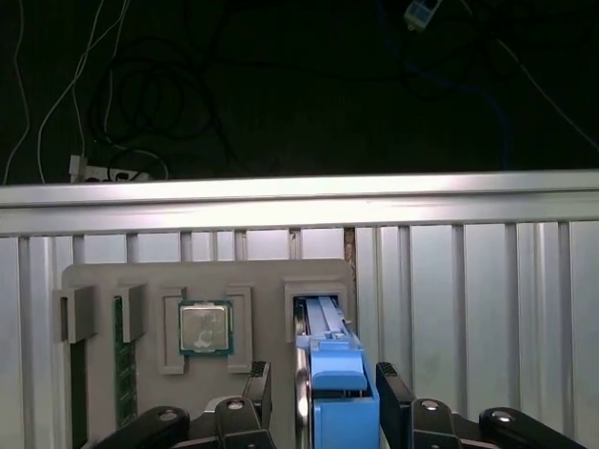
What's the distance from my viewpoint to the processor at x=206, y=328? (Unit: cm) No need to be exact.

25 cm

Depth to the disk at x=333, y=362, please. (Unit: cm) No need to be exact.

13 cm

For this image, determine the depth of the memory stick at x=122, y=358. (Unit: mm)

246 mm

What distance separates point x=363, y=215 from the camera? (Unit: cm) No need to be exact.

28 cm

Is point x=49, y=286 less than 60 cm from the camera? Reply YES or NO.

YES

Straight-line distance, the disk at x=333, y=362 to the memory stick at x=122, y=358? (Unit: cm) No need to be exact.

18 cm

